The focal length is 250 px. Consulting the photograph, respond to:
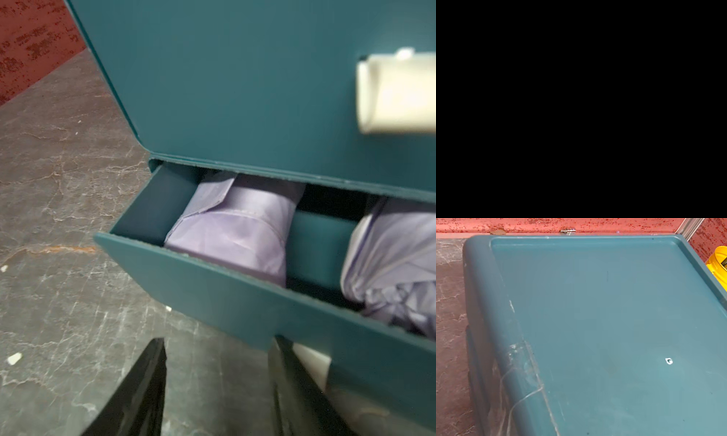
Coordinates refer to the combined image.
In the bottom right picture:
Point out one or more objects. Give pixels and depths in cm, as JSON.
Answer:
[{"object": "teal cabinet", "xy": [660, 380], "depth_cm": 14.0}]

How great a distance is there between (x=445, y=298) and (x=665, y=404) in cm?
36.3

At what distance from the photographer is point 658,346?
15.5 centimetres

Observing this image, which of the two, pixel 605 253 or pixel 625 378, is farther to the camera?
pixel 605 253

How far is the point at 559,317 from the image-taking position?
0.138 m

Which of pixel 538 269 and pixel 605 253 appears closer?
pixel 538 269

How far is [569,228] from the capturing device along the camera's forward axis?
2.005 feet

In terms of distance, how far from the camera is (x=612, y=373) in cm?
13.1

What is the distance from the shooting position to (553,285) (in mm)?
150

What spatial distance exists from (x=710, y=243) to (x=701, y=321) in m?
0.676

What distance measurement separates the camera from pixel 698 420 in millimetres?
134

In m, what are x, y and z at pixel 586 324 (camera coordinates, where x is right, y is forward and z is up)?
(0.002, 0.143, 0.001)

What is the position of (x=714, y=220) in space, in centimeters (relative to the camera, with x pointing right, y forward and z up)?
(36.4, 74.3, 27.1)

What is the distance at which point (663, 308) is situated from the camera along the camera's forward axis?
17.7cm

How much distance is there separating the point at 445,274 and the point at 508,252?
0.312m

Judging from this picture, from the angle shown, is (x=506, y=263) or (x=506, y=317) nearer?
(x=506, y=317)

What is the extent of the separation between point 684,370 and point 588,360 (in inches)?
2.43

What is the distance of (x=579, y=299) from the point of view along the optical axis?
0.496 feet
